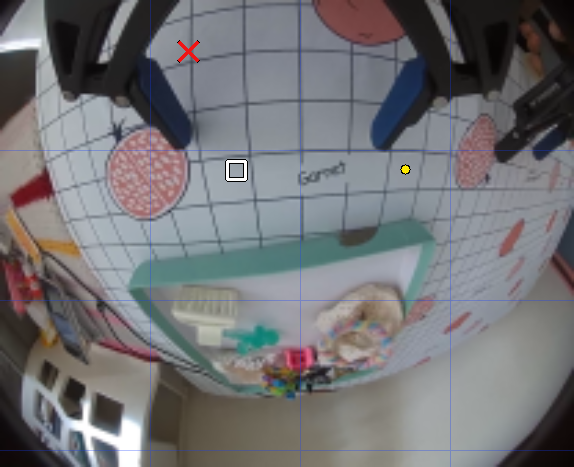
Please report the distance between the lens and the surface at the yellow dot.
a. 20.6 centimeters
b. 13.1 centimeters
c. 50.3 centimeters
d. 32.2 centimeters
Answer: b.
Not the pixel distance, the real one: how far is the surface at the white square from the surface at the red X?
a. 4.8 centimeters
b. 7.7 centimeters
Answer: b.
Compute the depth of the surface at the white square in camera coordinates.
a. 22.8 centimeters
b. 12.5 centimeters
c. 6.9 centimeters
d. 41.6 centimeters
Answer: b.
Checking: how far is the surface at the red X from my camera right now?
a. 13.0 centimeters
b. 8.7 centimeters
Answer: b.
